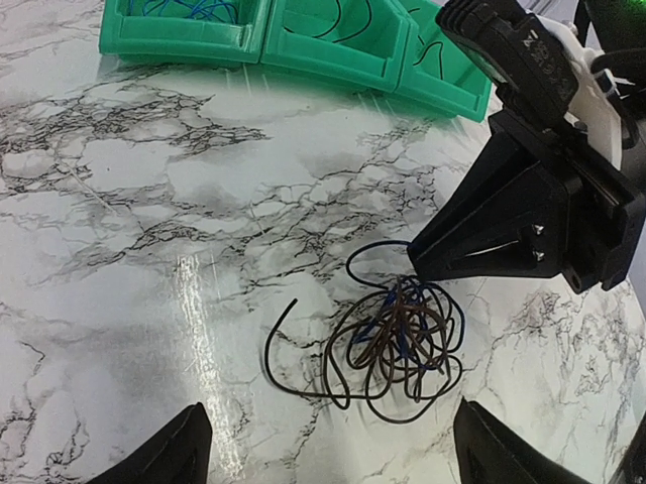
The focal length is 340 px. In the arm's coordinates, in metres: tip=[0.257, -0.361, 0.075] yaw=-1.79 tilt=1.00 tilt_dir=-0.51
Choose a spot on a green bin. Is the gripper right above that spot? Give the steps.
Green bin: pixel (163, 35)
Going straight down, the gripper lands at: (276, 424)
Offset right in the picture ≈ -0.113 m
Offset up in the picture ≈ 0.222 m
Picture right, in the arm's axes = (cos(yaw), sin(yaw)) = (cos(-1.79), sin(-1.79)) = (-0.217, -0.976)
Picture up, in the arm's axes = (-sin(yaw), cos(yaw)) = (0.976, -0.217)
Move = offset right * picture right + offset up * picture up = -0.113 * (-0.217, -0.976) + 0.222 * (0.976, -0.217) = (0.241, 0.062) m
Target = tip + move = (0.257, -0.361) + (0.241, 0.062) = (0.498, -0.299) m
Length of the move = sqrt(0.241^2 + 0.062^2) = 0.249 m
Lined up (within 0.02 m)? 0.249 >= 0.02, so no
